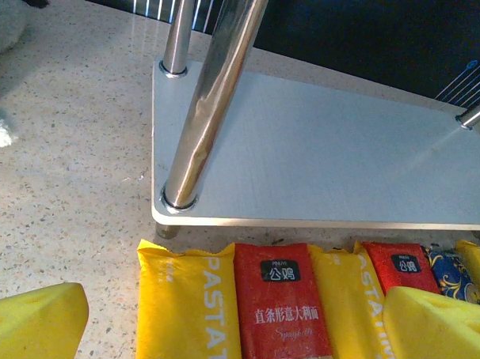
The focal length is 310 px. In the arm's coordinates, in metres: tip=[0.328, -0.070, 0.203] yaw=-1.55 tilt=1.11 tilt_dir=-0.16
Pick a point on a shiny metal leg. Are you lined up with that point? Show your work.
Shiny metal leg: at (241, 16)
Where the gripper would land if lowered straight down: (156, 357)
Error right in the picture ≈ -0.009 m (as if seen from straight overhead; perspective puts the point's pixel right of the landing spot)
Error up in the picture ≈ 0.109 m
Picture right, in the arm's axes = (cos(yaw), sin(yaw)) = (cos(-1.55), sin(-1.55)) = (0.021, -1.000)
Picture up, in the arm's axes = (-sin(yaw), cos(yaw)) = (1.000, 0.021)
Move = error right × picture right + error up × picture up = -0.009 × (0.021, -1.000) + 0.109 × (1.000, 0.021) = (0.109, 0.011) m
Goal = tip + move = (0.328, -0.070) + (0.109, 0.011) = (0.437, -0.059) m
Distance to move = √(0.109² + 0.011²) = 0.110 m
Lined up (within 0.02 m)? 0.110 ≥ 0.02, so no
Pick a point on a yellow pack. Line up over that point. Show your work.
Yellow pack: at (188, 339)
Where the gripper would land if lowered straight down: (156, 357)
Error right in the picture ≈ 0.021 m
Error up in the picture ≈ 0.014 m
Picture right, in the arm's axes = (cos(yaw), sin(yaw)) = (cos(-1.55), sin(-1.55)) = (0.021, -1.000)
Picture up, in the arm's axes = (-sin(yaw), cos(yaw)) = (1.000, 0.021)
Move = error right × picture right + error up × picture up = 0.021 × (0.021, -1.000) + 0.014 × (1.000, 0.021) = (0.014, -0.021) m
Goal = tip + move = (0.328, -0.070) + (0.014, -0.021) = (0.342, -0.091) m
Distance to move = √(0.014² + (-0.021)²) = 0.025 m
Lined up before the move (within 0.02 m)? 0.025 ≥ 0.02, so no
